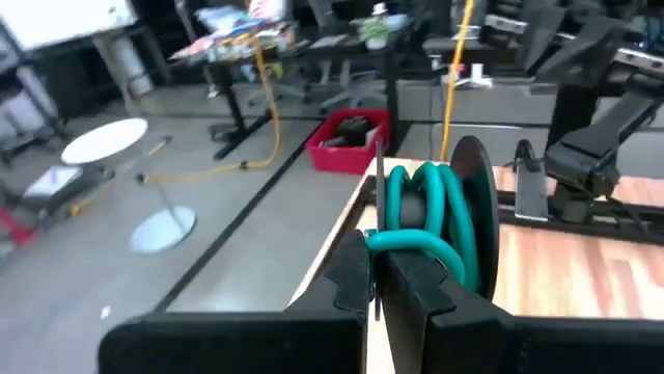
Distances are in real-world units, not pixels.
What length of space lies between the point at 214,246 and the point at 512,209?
1675 millimetres

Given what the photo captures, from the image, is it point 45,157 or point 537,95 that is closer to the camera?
point 537,95

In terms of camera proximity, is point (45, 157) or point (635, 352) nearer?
point (635, 352)

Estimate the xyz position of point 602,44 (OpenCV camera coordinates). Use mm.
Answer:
(232, -127, 289)

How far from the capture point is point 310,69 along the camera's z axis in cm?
369.1

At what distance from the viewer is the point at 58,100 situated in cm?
364.1

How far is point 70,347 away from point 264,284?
0.912 m

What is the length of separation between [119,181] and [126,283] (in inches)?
51.28

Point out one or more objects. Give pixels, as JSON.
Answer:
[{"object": "thin teal-green cord", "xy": [431, 212]}]

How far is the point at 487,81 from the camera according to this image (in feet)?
9.414

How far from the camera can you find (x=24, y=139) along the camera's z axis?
342.0 centimetres

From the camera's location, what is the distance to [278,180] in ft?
7.717

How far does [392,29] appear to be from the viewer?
191.4 centimetres

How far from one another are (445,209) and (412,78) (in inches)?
135.58

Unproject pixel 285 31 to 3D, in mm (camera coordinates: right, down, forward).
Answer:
(-314, -1009, 2130)

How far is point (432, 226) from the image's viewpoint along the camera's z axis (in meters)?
0.097

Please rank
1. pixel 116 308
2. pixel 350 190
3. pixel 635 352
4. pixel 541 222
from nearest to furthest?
pixel 635 352, pixel 541 222, pixel 116 308, pixel 350 190

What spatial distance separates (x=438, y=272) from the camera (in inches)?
2.91
